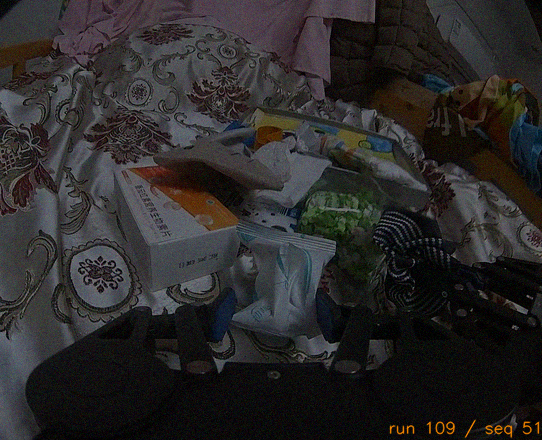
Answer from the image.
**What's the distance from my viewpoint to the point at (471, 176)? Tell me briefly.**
About 44.3 cm from the camera.

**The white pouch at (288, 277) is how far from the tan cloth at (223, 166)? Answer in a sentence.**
The distance is about 10.1 cm.

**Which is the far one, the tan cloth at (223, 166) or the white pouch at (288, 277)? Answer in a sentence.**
That's the tan cloth.

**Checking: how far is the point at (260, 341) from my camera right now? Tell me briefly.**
About 16.7 cm from the camera.

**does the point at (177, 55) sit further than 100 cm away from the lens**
no

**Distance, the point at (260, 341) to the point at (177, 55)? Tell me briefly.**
Estimated: 64.7 cm.

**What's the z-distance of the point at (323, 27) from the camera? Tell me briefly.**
64.4 cm or so.

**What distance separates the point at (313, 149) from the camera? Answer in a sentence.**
The depth is 36.8 cm.

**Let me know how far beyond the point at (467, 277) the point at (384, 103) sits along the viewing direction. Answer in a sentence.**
That's about 55.8 cm.

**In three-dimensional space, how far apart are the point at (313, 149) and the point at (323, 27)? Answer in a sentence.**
They're about 65.0 cm apart.

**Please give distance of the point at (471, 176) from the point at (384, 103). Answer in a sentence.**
It comes to 40.5 cm.

